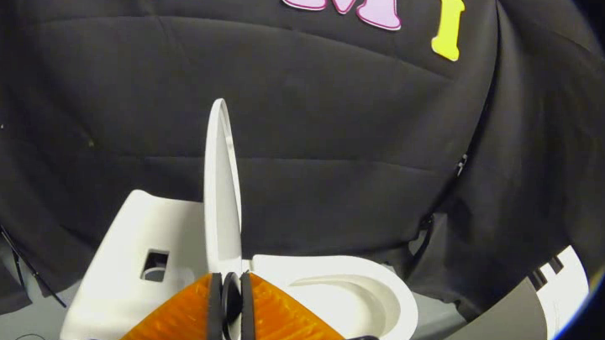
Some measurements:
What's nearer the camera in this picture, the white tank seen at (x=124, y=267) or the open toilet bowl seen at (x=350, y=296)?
the white tank
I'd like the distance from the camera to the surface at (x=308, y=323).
94 millimetres
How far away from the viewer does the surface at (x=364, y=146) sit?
851 millimetres
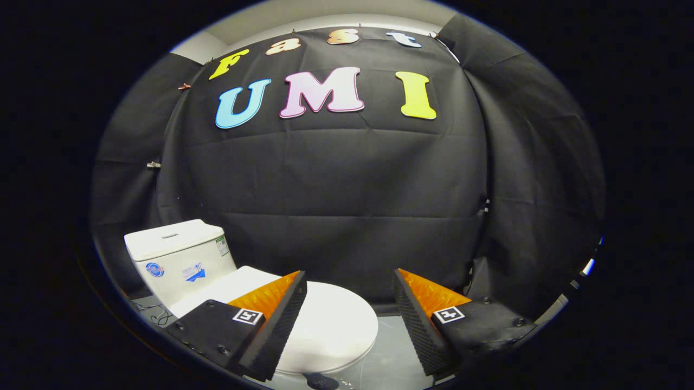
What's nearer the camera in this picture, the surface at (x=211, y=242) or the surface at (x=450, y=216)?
the surface at (x=211, y=242)
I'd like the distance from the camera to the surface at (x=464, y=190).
654 millimetres
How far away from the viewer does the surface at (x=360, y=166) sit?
659 millimetres
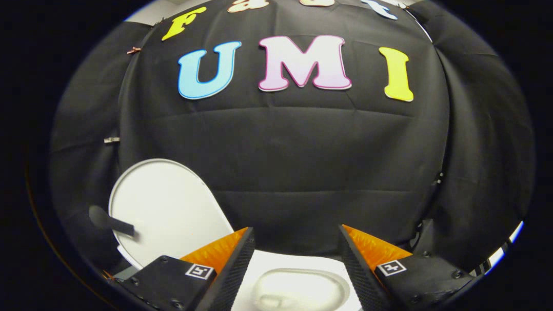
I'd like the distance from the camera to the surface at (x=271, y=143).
659 millimetres
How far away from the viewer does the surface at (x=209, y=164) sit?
709 millimetres
